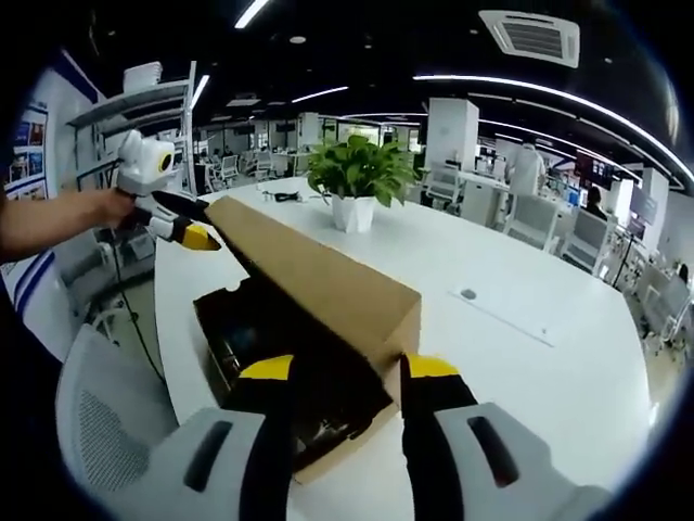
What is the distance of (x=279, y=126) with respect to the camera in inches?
238.72

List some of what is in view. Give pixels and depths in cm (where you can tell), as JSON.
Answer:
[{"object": "grey mesh chair", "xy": [103, 434]}, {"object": "potted green plant", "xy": [358, 178], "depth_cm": 65.4}, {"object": "white table", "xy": [521, 358], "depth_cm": 30.2}, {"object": "black shoe box", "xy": [221, 326], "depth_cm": 33.1}]

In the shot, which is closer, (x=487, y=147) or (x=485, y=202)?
(x=485, y=202)

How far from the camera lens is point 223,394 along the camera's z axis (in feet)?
0.824

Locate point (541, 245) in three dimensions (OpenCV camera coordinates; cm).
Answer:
(161.1, -9.3, 140.2)

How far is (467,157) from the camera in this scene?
454.2 centimetres

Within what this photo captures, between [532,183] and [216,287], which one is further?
[532,183]

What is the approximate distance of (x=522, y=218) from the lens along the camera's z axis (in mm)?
1543

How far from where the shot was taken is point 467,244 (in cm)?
72.5

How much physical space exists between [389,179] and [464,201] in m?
2.615

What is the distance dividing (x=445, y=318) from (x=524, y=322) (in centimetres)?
20.2

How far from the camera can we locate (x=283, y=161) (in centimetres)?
522.9

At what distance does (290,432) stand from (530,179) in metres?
2.703

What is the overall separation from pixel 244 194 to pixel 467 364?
1.410m

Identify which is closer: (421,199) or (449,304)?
(449,304)

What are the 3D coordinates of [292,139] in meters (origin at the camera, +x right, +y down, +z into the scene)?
(-1.774, -3.720, 6.422)

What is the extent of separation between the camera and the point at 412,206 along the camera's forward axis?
3.602 feet

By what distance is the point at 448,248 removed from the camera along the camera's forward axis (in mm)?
696
